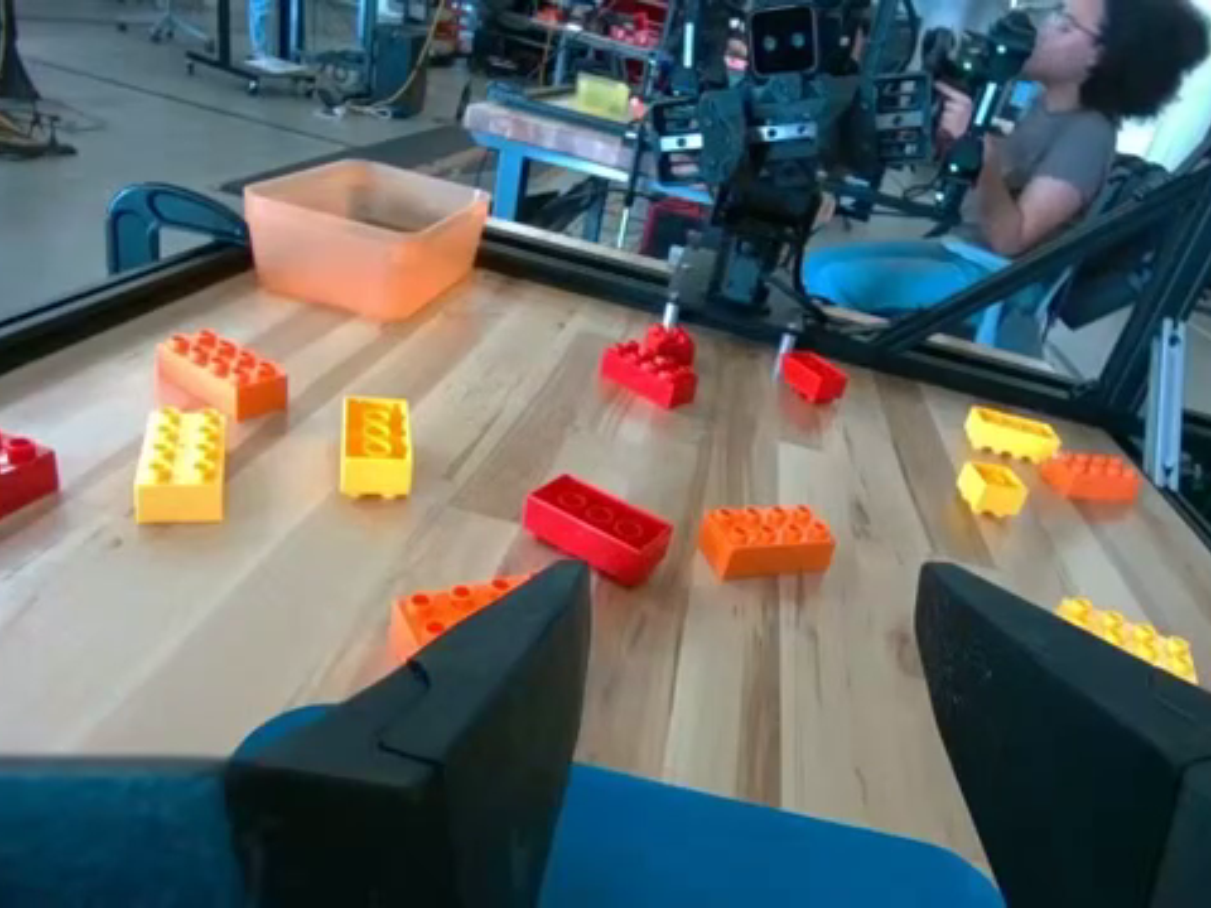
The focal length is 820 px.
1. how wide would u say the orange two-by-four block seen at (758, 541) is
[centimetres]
3.4 centimetres
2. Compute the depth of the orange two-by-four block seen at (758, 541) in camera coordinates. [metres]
0.404 metres
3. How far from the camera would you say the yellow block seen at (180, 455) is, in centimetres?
35.3 centimetres
